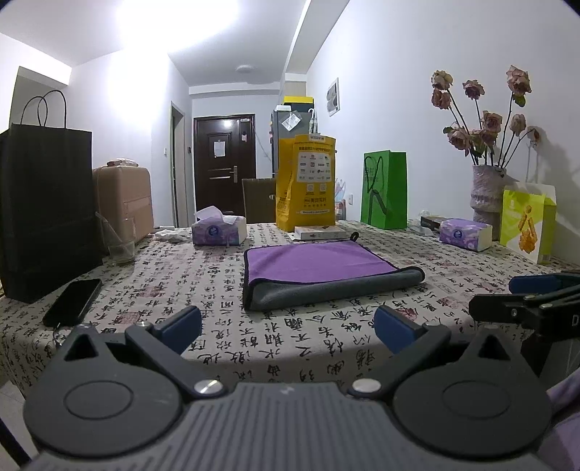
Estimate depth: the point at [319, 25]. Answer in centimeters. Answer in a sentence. From where the picture was taken, the point at [319, 25] is about 217.6 centimeters away.
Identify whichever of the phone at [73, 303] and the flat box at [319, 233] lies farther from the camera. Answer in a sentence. Checking the phone at [73, 303] against the flat box at [319, 233], the farther from the camera turns out to be the flat box.
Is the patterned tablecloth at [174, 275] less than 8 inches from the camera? No.
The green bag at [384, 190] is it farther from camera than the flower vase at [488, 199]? Yes.
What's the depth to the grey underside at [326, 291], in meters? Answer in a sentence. Measured from the camera, the grey underside at [326, 291] is 0.388 meters away.
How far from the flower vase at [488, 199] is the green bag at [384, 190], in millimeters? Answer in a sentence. Measured in 3D, the distance from the green bag at [384, 190] to the flower vase at [488, 199] is 363 millimeters.
